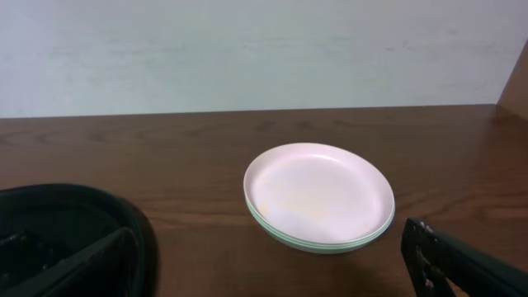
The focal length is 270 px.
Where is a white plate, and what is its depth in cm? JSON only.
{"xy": [318, 190], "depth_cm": 35.9}
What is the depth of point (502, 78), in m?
0.592
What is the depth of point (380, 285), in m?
0.254
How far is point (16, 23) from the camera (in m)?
0.508
